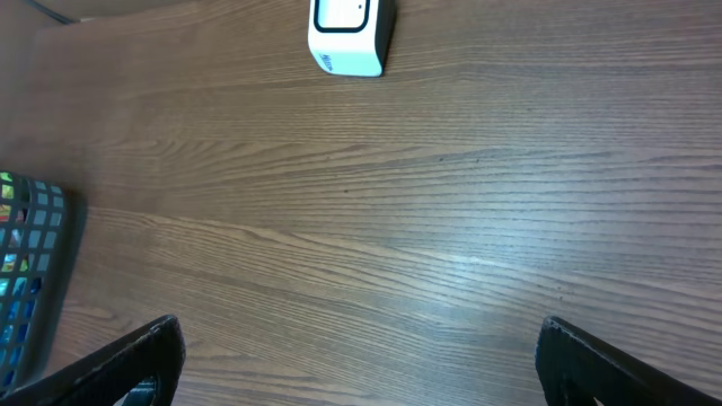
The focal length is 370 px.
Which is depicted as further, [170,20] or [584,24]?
[170,20]

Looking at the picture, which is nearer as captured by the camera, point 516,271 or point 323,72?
point 516,271

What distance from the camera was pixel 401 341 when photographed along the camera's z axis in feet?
1.313

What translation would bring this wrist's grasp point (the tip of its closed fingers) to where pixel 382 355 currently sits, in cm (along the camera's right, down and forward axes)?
(2.8, 13.7, 31.0)

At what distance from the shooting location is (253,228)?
0.502 m

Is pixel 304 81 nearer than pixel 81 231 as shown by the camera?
Yes

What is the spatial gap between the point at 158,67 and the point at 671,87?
73.1 cm

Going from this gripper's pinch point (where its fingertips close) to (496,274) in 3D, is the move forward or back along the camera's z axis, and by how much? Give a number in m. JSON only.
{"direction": "forward", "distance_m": 0.282}

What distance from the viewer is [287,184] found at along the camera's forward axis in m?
0.494

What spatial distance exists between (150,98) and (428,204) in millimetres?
527

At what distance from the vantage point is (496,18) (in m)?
0.426

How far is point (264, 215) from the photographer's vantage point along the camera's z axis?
499 millimetres

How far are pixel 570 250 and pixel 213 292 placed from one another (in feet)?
1.453

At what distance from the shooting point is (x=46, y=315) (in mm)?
605

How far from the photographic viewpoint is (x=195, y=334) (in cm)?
50.6

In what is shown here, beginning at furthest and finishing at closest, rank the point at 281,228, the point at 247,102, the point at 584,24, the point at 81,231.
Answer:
the point at 81,231, the point at 247,102, the point at 281,228, the point at 584,24

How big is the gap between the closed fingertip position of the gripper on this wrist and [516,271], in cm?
32.1

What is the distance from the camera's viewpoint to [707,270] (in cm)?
31.4

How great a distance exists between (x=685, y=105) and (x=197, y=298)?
60.8 cm

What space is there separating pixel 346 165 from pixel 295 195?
0.082 meters

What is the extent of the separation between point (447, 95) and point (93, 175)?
0.633 meters

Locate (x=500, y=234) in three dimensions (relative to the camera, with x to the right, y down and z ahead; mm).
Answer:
(149, 35, 382)

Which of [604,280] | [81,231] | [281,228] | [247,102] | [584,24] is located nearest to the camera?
[604,280]

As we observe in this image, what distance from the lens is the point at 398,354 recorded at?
39.9 centimetres

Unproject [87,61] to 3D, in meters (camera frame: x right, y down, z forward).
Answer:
(-0.547, -0.283, 0.732)

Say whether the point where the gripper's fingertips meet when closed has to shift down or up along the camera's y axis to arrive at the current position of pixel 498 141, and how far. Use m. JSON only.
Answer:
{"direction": "up", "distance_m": 0.100}

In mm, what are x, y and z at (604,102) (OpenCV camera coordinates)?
(250, -101, 368)
